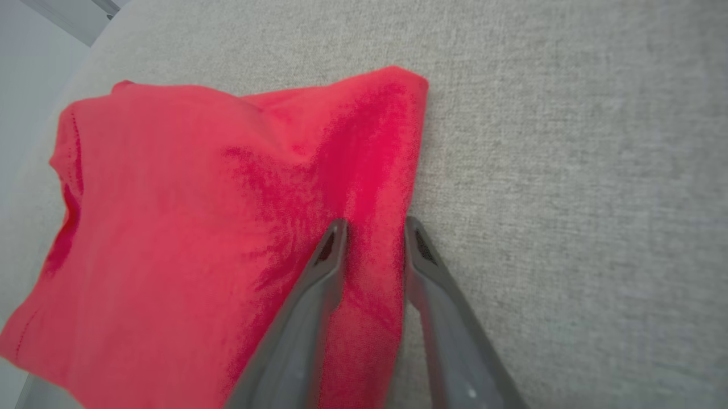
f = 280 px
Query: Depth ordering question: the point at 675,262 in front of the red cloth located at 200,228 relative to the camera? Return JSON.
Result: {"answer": true}
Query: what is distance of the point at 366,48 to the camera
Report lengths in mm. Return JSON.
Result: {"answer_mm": 132}
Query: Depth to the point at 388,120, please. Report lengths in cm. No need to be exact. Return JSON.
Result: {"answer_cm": 10}
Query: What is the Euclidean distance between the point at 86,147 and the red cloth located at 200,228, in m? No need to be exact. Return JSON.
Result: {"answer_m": 0.10}
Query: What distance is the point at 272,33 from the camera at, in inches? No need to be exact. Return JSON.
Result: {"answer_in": 7}
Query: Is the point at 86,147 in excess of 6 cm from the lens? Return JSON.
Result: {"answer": true}
